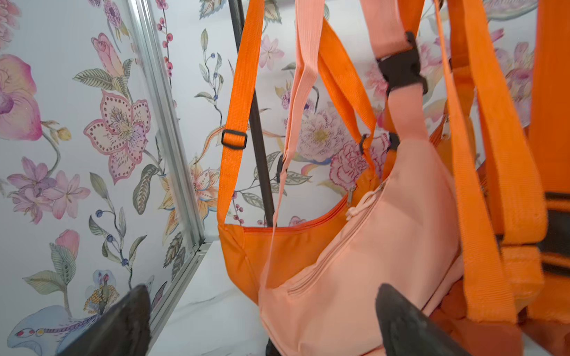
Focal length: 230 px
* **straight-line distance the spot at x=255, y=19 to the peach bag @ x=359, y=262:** 293 mm
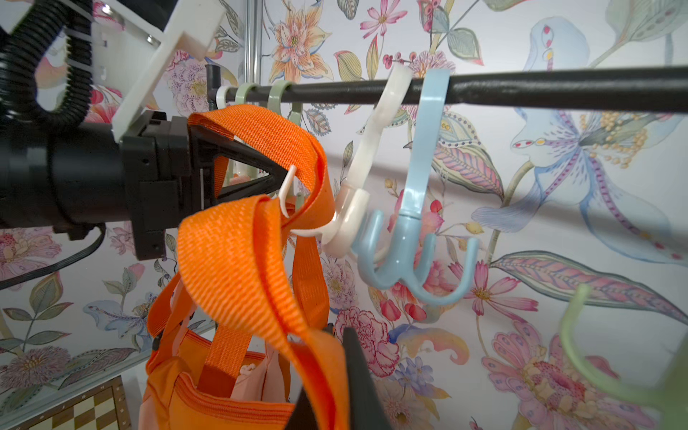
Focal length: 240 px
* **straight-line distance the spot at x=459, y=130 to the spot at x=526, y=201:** 122 mm
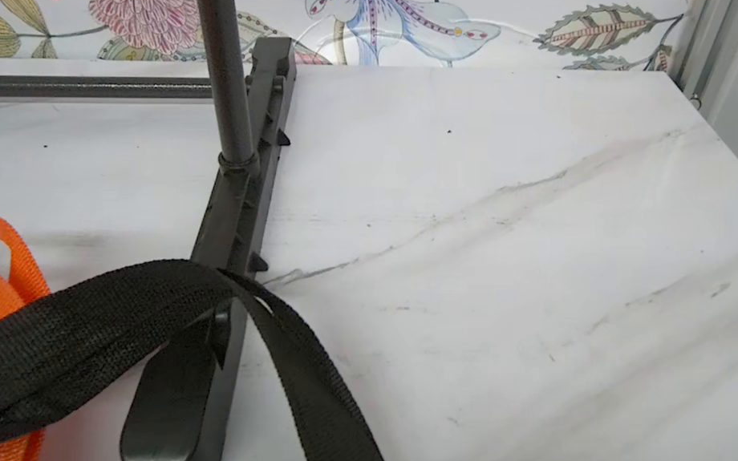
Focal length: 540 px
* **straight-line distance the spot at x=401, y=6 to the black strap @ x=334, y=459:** 368 mm
